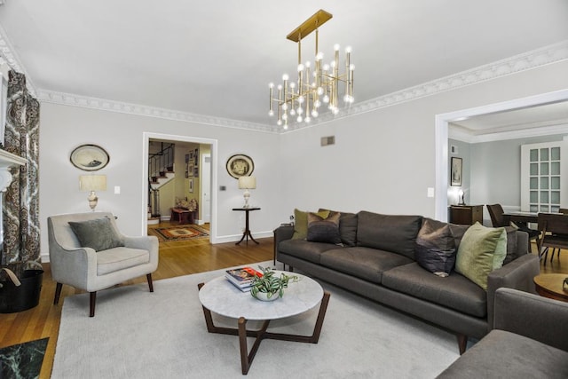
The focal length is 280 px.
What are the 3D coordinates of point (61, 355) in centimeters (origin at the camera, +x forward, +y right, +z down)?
(200, -156, 117)

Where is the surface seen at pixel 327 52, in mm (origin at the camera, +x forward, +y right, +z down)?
(3014, 465, -1445)

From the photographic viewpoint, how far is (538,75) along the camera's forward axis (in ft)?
9.77

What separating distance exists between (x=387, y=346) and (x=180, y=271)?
2.90 metres

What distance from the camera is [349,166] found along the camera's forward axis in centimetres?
505

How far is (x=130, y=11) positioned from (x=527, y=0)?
3071mm

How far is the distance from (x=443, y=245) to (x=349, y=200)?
2587 mm

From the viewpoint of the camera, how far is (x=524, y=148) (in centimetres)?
620

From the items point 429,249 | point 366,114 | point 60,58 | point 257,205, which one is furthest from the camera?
point 257,205

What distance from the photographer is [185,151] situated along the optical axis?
9.84 meters

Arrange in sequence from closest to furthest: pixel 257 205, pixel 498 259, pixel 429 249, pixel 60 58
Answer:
pixel 498 259 < pixel 429 249 < pixel 60 58 < pixel 257 205

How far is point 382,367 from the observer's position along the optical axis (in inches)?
74.4

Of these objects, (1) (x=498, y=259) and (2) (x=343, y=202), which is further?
(2) (x=343, y=202)

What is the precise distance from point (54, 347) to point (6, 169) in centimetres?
178

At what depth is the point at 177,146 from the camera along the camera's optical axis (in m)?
9.61

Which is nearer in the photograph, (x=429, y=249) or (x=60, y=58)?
(x=429, y=249)

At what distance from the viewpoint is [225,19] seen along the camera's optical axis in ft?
7.87

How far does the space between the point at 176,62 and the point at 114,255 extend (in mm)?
2208

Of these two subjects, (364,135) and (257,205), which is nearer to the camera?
(364,135)

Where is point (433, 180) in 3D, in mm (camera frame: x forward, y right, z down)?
(3838, 2014, -120)

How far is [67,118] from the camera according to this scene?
4.47 metres

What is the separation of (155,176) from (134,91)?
6131mm

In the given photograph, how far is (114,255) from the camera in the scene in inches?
116
